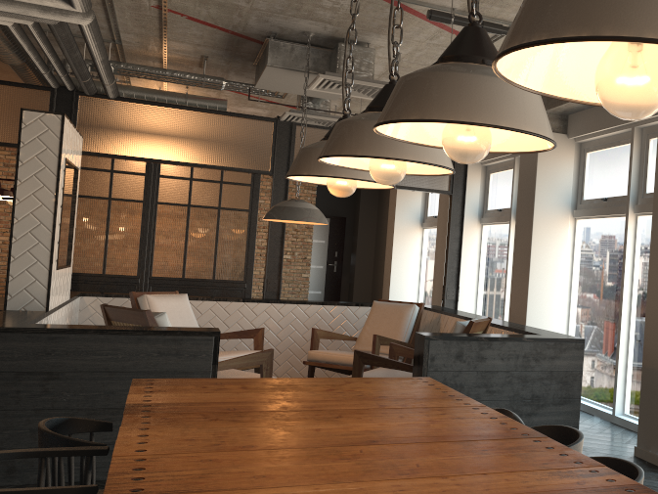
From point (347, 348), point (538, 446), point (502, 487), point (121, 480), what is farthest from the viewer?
point (347, 348)

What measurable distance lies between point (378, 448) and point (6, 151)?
1235cm

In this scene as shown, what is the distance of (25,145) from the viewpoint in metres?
6.18

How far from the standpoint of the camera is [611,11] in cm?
84

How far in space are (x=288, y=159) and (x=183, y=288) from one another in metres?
2.02

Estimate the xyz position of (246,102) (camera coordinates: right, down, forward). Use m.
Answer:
(-0.92, -1.76, 10.88)

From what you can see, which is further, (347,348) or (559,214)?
(347,348)

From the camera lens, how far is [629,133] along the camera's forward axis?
22.9 feet

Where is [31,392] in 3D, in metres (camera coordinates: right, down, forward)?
(-1.46, 0.77, 5.05)

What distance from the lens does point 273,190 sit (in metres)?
9.46

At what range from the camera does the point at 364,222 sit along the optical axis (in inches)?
634

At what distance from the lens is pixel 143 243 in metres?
10.3

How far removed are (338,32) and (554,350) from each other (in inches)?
125

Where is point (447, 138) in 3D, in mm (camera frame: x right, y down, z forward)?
(222, -213, 1618)

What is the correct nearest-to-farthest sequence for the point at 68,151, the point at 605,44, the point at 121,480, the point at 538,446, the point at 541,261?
the point at 605,44 < the point at 121,480 < the point at 538,446 < the point at 68,151 < the point at 541,261

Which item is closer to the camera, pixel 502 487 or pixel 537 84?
pixel 537 84

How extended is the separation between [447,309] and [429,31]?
3.08 meters

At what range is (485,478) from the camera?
1.96 meters

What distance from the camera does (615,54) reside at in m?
0.96

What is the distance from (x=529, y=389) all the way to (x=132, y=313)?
2.53 m

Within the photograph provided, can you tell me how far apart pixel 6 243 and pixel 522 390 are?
390 inches

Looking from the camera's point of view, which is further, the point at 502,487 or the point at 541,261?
the point at 541,261

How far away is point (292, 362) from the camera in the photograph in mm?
8730
